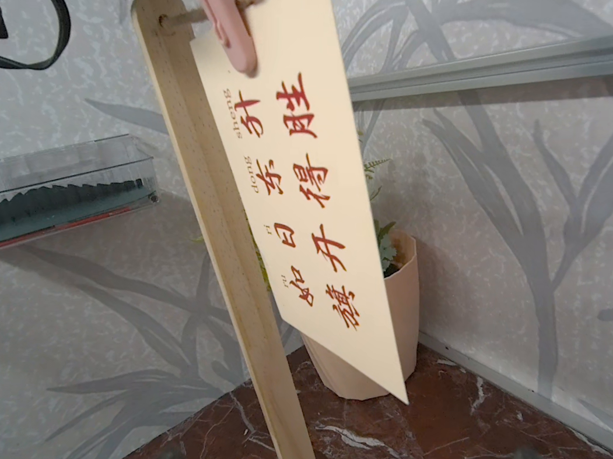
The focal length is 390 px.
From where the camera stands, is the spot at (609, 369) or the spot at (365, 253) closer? The spot at (365, 253)
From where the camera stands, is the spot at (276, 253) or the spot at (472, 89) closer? The spot at (276, 253)
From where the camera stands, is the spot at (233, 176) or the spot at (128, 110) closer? The spot at (233, 176)
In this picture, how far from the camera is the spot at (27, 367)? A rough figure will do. About 22 inches
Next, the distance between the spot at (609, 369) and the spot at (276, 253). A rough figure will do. About 17 inches
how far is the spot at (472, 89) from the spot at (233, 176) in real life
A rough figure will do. About 13 inches
